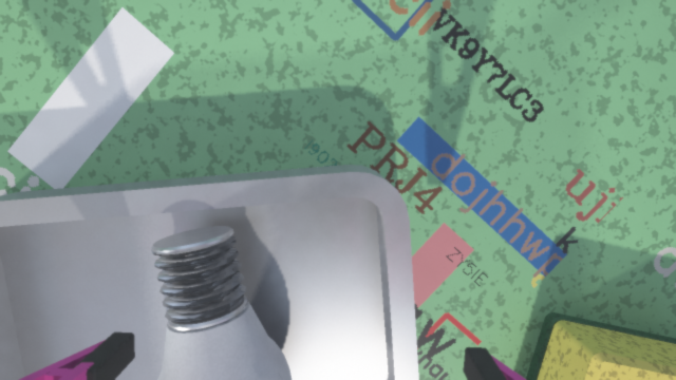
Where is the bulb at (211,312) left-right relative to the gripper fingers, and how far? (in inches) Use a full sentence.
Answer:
The left-right offset of the bulb at (211,312) with respect to the end effector is 1.0 inches to the left.
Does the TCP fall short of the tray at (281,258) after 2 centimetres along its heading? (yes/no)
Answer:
yes
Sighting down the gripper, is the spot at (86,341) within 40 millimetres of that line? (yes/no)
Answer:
no
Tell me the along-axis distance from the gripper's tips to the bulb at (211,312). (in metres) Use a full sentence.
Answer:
Looking down the gripper's axis, the fingertips are behind the bulb at (211,312) by 0.007 metres.
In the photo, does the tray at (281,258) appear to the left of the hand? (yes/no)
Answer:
yes
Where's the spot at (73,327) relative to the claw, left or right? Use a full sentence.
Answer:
With respect to the fingers, the spot at (73,327) is located on the left.
